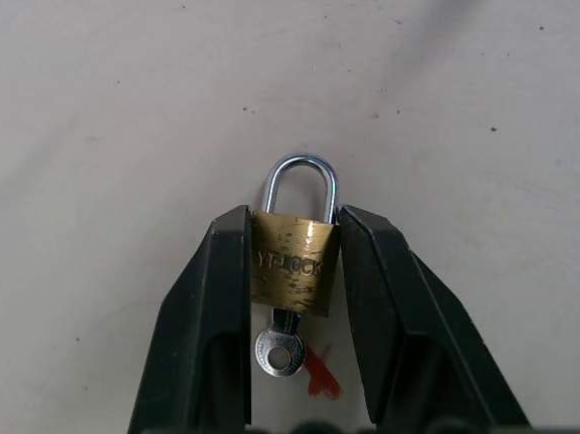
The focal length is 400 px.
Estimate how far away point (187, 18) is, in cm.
13.2
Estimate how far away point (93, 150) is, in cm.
12.0
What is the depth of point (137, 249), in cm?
10.8
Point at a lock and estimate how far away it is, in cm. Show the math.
Location: (294, 248)
Edges: (295, 155), (295, 372)
Size in pixels = 372 - 155 = 217 px
Physical size: about 5.4 cm
Distance = focal length * physical size / size in pixels = 400 * 5.4 / 217 = 10.0 cm
